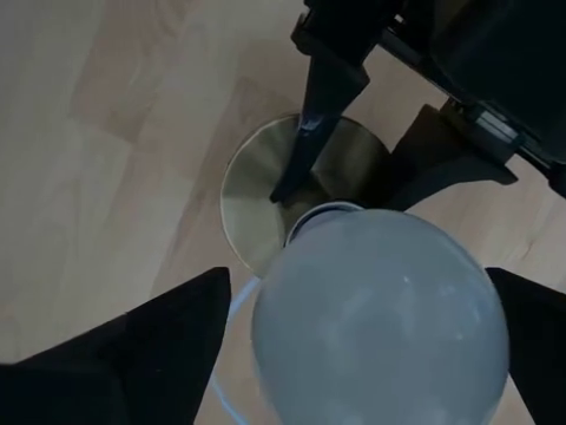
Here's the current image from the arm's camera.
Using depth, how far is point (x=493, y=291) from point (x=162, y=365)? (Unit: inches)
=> approx. 2.8 inches
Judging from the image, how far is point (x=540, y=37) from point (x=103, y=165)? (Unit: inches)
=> approx. 9.7 inches
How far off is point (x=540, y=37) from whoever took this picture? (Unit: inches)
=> approx. 2.8 inches
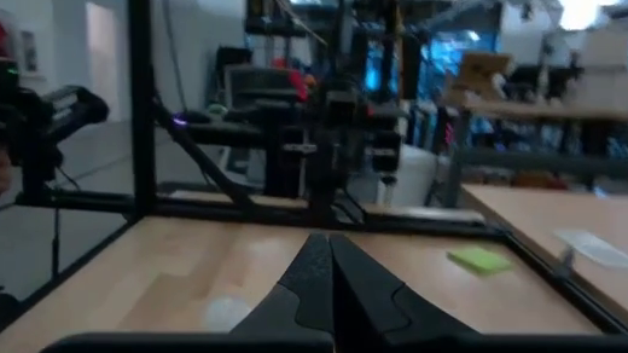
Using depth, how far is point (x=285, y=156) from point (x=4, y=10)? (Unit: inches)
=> approx. 177.5 inches
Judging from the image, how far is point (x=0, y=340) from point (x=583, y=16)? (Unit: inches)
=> approx. 237.8 inches
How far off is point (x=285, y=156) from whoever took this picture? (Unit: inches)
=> approx. 24.3 inches
